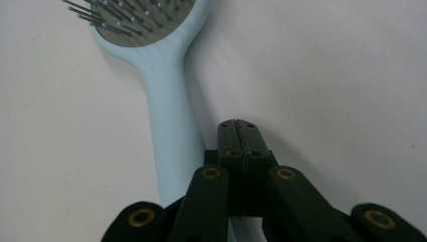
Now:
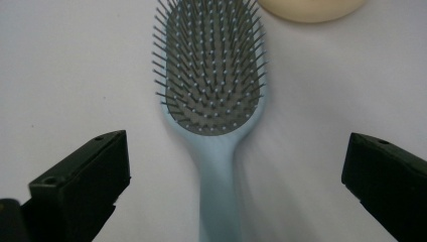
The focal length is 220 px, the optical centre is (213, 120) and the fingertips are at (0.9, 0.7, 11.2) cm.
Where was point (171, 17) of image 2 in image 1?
out of view
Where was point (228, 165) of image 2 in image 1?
[175, 74]
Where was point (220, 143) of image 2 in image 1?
[159, 51]
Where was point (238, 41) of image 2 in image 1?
out of view
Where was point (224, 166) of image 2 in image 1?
[170, 76]
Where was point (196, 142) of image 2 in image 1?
[132, 58]
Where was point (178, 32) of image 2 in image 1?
out of view
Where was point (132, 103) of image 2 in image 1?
[63, 40]
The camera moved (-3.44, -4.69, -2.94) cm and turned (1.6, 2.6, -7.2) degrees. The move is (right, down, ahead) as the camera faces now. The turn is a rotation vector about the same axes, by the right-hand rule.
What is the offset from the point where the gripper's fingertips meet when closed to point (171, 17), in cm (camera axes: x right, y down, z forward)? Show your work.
Match in image 1: out of view, so can't triangulate
Estimated depth ≈ 15.6 cm
Right of the camera = (x − centre x) × depth / focal length = (171 − 213) × 15.6 / 220 = -3.0 cm
Down from the camera = (y − centre y) × depth / focal length = (17 − 120) × 15.6 / 220 = -7.3 cm
From the fingertips = (right, down, depth) − fingertips = (-3.0, -7.3, 15.6) − (0.9, 0.7, 11.2) = (-3.9, -8.0, 4.4) cm
Between the fingers? no
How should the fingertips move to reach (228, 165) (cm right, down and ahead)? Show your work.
Match in image 1: (175, 74)
Lens distortion: small
With the camera's turn undone = (175, 74) rotated by (-1.6, -2.6, 7.2) degrees = (171, 75)
Shift in y = 75 − 165 = -90 px
Pixels from centre = 75 − 120 = -45 px
Depth = (focal length × move down − pixels from centre × move ahead) / shift = (220 × (-4.69) − (-45) × (-2.94)) / (-90) = (-1031.8 − 132.3) / (-90) = -1164.1 / (-90) = 12.9 cm
Right of the camera = (x − centre x) × depth / focal length = (228 − 213) × 12.9 / 220 = 0.9 cm
Down from the camera = (y − centre y) × depth / focal length = (165 − 120) × 12.9 / 220 = 2.6 cm
From the fingertips = (right, down, depth) − fingertips = (0.9, 2.6, 12.9) − (0.9, 0.7, 11.2) = (0.0, 1.9, 1.7) cm
Between the fingers? no
